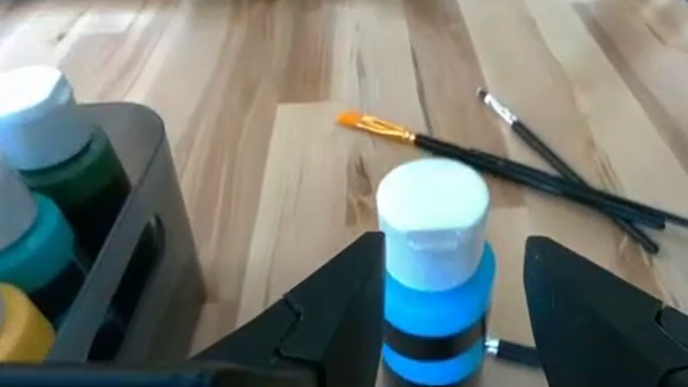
point (x=282, y=115) depth (from camera)	31.9 cm
point (x=674, y=340) depth (from camera)	5.9 cm
point (x=109, y=28) depth (from camera)	43.0 cm
point (x=44, y=321) depth (from camera)	14.2 cm
point (x=263, y=229) depth (from camera)	25.3 cm
